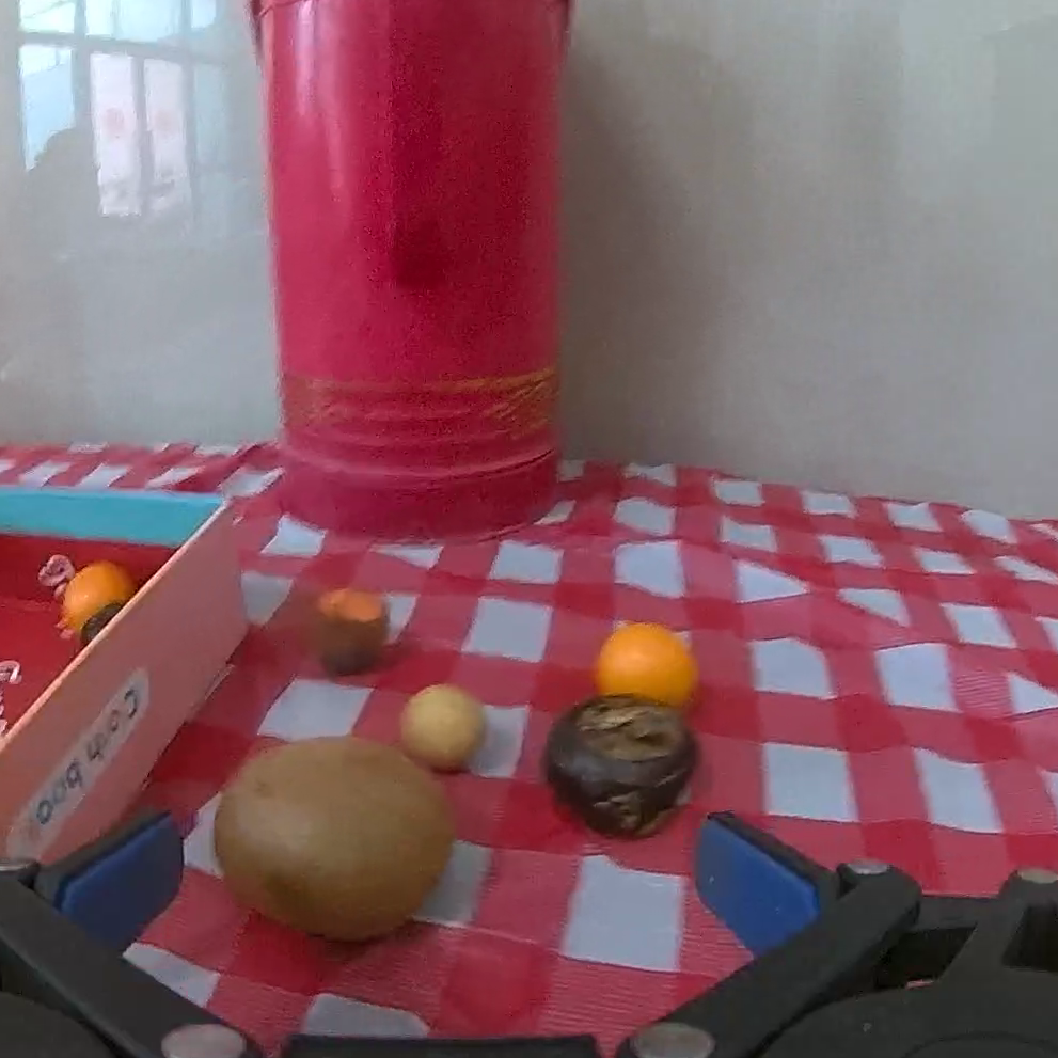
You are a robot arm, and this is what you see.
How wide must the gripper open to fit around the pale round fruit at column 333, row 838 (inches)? Looks like 2.2 inches.
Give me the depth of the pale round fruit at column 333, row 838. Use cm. Somewhere near 17.6 centimetres.
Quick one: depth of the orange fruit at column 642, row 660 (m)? The orange fruit at column 642, row 660 sits about 0.253 metres away.
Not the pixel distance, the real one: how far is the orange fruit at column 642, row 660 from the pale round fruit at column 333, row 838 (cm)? That's roughly 12.4 centimetres.
